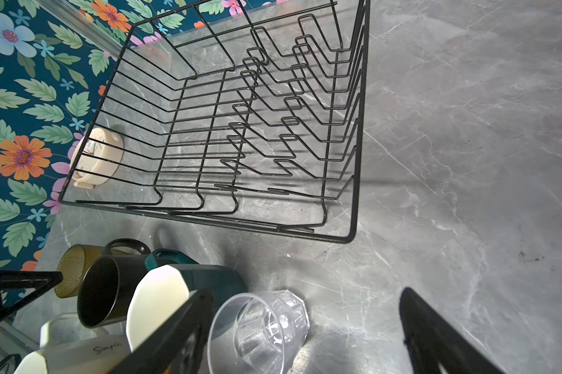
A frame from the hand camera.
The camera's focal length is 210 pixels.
how far left-right is the white mug near [91, 355] relative to the hand
(1) left 11.0 inches (2) right 11.0 inches
1
Homework: given the wrist camera view, must the robot's hand move up or down to point directly at the white mug near [91, 355]?
(1) down (2) up
1
remaining end effector advance to the white mug near [91, 355]?
(1) 2.7 inches (2) 3.8 inches (3) 5.3 inches
2
